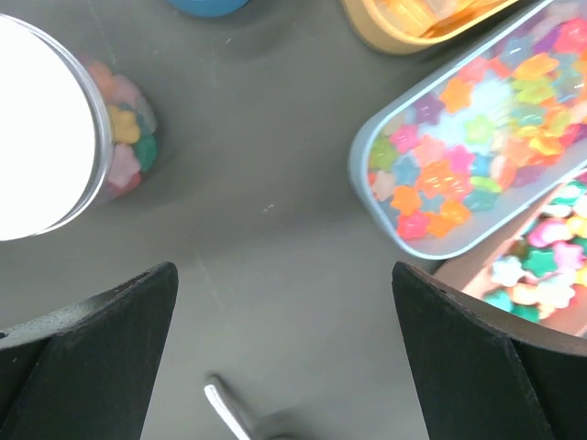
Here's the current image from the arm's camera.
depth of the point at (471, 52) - 8.1 inches
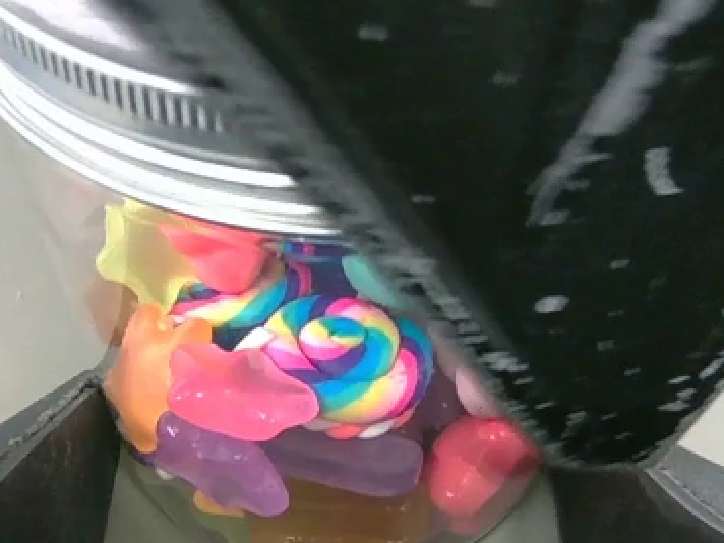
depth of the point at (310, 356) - 3.7 inches
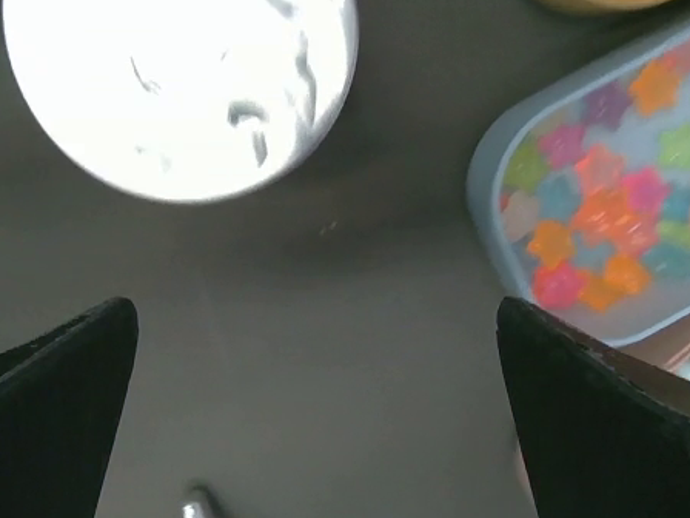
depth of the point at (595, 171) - 10.2 inches
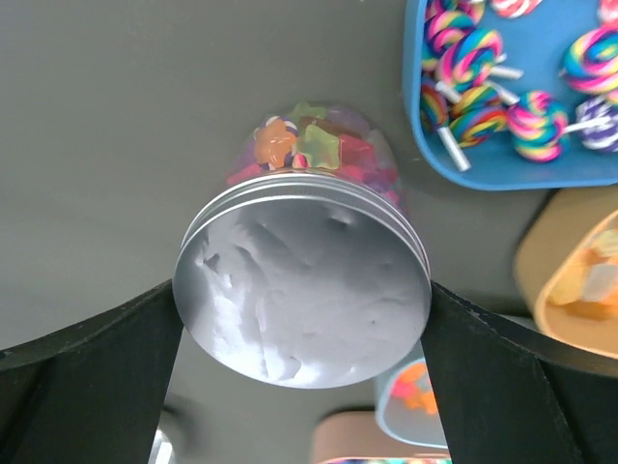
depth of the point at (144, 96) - 7.4 inches
